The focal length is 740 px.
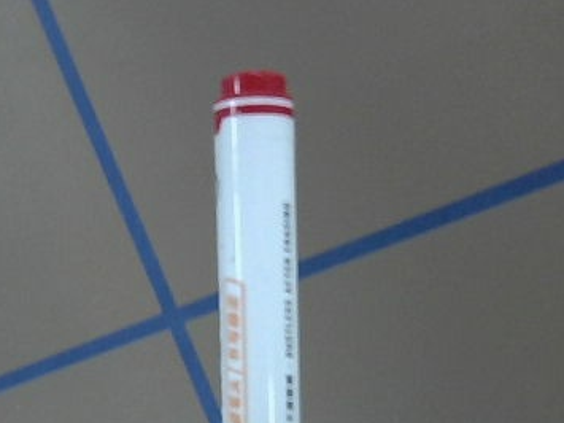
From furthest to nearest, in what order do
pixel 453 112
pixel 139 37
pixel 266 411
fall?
pixel 139 37, pixel 453 112, pixel 266 411

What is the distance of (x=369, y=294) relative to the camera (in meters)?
0.403

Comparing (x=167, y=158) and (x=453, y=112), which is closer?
(x=453, y=112)

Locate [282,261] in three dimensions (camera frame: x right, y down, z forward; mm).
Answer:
(0, 9, 128)

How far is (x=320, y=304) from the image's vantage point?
0.408m

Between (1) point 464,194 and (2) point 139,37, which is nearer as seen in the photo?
(1) point 464,194

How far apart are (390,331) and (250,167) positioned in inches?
11.46

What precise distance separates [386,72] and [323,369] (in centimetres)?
16.3

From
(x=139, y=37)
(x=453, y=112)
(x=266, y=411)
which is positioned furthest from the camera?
(x=139, y=37)

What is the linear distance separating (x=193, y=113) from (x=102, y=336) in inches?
5.70

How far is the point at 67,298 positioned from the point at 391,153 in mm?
210

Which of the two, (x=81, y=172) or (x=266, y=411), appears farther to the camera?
(x=81, y=172)

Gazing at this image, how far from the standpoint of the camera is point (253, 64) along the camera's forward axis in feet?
1.324

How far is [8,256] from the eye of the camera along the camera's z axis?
0.445 meters

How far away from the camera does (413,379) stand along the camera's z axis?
40.2 cm

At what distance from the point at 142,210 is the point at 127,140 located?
0.041 m

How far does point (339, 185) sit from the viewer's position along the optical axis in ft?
1.314

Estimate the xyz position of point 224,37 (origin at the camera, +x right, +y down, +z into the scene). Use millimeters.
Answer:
(-31, -94, 405)

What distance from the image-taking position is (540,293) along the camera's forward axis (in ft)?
1.265

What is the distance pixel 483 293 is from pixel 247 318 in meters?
0.287

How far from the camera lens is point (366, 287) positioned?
403 millimetres

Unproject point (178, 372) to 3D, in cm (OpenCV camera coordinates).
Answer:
(-6.1, 9.6, 42.9)

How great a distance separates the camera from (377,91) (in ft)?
1.287
